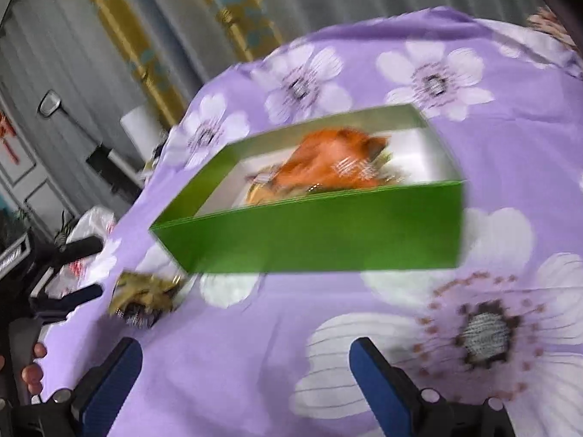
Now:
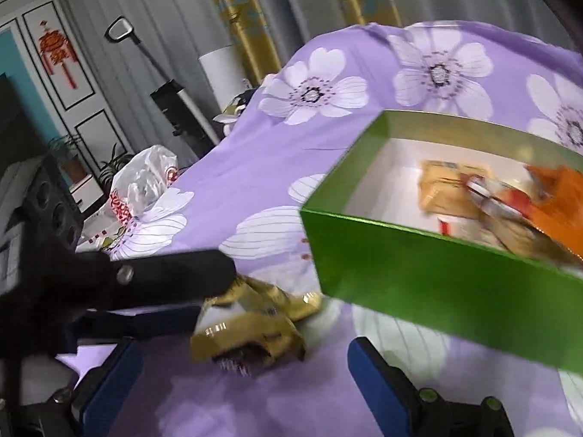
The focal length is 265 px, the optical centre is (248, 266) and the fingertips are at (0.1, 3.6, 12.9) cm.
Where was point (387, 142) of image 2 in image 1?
[235, 166]
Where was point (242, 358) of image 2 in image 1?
[138, 314]
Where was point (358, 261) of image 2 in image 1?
[203, 246]
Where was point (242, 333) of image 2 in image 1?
[127, 295]
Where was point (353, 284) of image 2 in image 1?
[204, 262]
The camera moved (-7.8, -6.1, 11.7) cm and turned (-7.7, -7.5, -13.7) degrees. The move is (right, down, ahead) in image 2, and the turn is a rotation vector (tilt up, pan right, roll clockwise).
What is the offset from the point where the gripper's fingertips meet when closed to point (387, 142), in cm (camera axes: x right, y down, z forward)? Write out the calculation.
In image 1: (235, 166)
Lens distortion: too large to triangulate
Estimated depth ≈ 23.0 cm
Right of the camera ≈ 14.7 cm
Down from the camera ≈ -13.2 cm
Offset = (right, down, depth) − fingertips = (14.7, -13.2, 23.0) − (0.1, 3.6, 12.9) = (14.6, -16.8, 10.1) cm
Between the fingers? no
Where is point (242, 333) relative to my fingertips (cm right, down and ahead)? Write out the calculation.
In image 1: (127, 295)
Lens distortion: small
With the camera's turn undone = (127, 295) rotated by (7.7, 7.5, 13.7) degrees = (167, 235)
Disparity in y = 235 − 333 = -98 px
Pixels from centre = 235 − 266 = -31 px
Depth = (focal length × move down − pixels from centre × move ahead) / disparity = (265 × (-6.1) − (-31) × 11.7) / (-98) = (-1616.5 − (-362.7)) / (-98) = -1253.8 / (-98) = 12.8 cm
Right of the camera = (x − centre x) × depth / focal length = (242 − 248) × 12.8 / 265 = -0.3 cm
Down from the camera = (y − centre y) × depth / focal length = (333 − 266) × 12.8 / 265 = 3.2 cm
Offset = (right, down, depth) − fingertips = (-0.3, 3.2, 12.8) − (0.1, 3.6, 12.9) = (-0.4, -0.4, -0.1) cm
Between the fingers? yes
